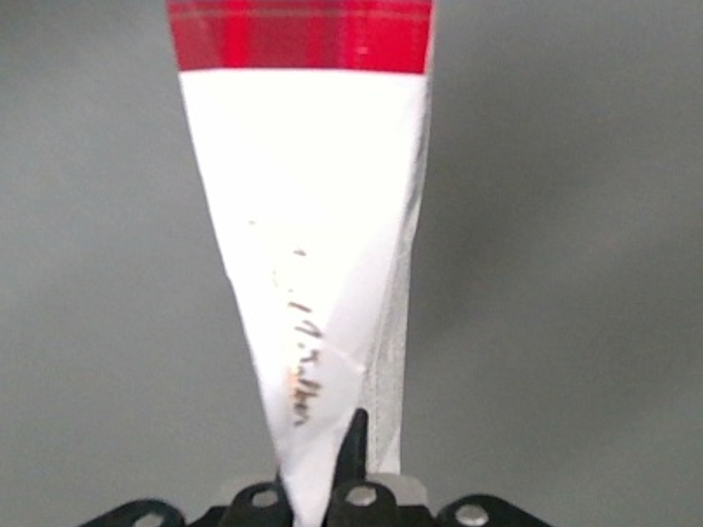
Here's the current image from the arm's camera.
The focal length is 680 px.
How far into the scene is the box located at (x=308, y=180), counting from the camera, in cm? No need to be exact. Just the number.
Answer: 12
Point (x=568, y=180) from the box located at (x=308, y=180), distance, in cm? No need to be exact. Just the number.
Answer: 37
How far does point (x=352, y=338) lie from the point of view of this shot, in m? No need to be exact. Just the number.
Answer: 0.12
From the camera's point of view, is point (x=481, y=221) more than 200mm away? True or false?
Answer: True.
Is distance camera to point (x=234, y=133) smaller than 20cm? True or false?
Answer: True.
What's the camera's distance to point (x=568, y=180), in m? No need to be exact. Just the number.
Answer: 0.45
